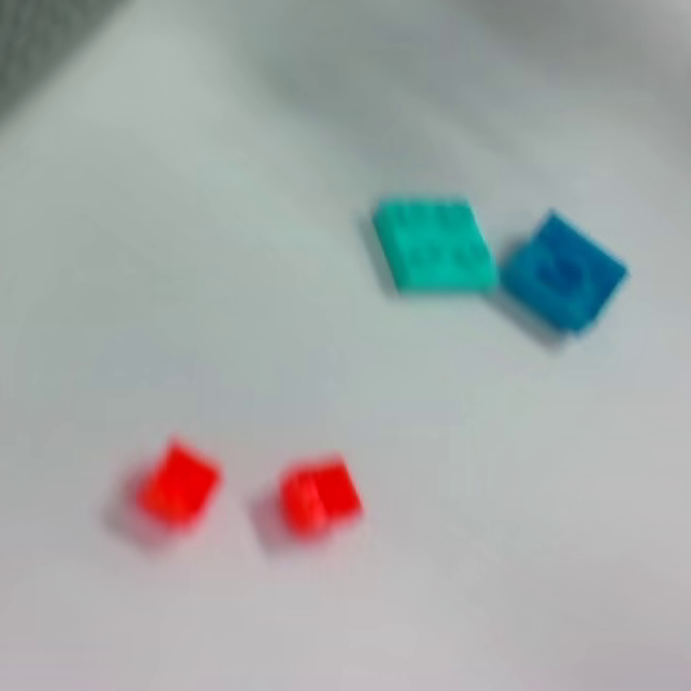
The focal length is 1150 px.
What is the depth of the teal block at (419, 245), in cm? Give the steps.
Real size ≈ 3.3 cm
Edges: (381, 245), (487, 245)
Size in the image = 487 − 381 = 106 px
Depth = focal length × real size ÷ size in the image = 1150 × 3.3 ÷ 106 = 35.8 cm
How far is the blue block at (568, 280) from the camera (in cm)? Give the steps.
Real size ≈ 3.0 cm
Edges: (523, 246), (603, 307)
Size in the image = √((603 − 523)² + (307 − 246)²) = 101 px
Depth = focal length × real size ÷ size in the image = 1150 × 3.0 ÷ 101 = 34.2 cm
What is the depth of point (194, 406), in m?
0.308
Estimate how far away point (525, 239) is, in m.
0.384
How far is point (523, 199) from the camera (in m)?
0.394
